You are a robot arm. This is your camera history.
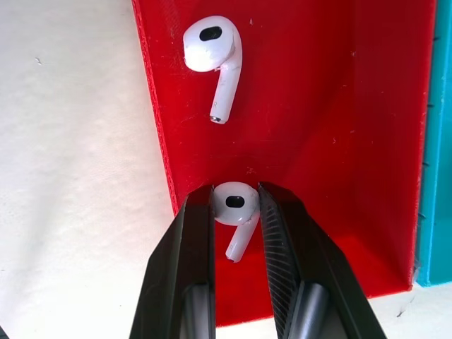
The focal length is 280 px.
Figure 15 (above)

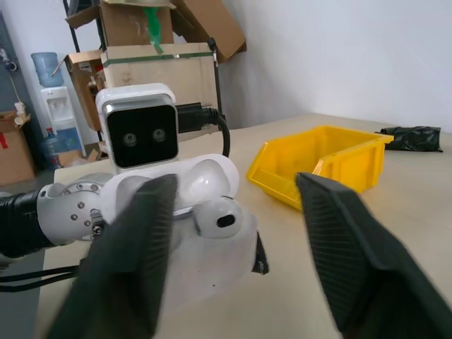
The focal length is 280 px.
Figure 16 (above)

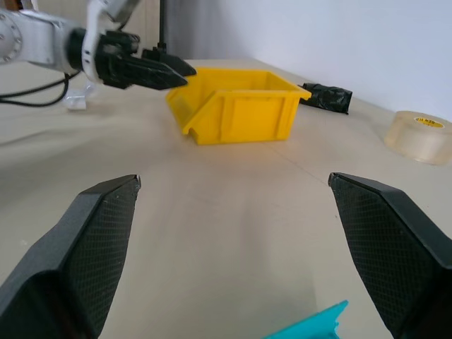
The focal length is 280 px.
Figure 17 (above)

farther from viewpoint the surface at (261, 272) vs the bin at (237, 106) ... the bin at (237, 106)
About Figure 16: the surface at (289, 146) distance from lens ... 457 mm
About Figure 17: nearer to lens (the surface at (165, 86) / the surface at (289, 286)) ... the surface at (289, 286)
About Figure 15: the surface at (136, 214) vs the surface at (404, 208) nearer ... the surface at (404, 208)
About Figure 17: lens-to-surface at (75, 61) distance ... 332 mm
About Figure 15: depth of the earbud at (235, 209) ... 98 mm
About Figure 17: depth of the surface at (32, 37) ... 311 mm
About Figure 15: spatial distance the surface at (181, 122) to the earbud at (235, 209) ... 42 mm
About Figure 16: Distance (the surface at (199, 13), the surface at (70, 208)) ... 979 mm
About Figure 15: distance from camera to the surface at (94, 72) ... 107 mm
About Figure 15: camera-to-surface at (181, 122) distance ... 112 mm
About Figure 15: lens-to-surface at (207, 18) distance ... 92 mm
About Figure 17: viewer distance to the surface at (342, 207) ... 95 mm
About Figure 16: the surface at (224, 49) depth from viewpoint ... 1076 mm
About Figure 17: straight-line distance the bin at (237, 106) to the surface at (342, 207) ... 299 mm
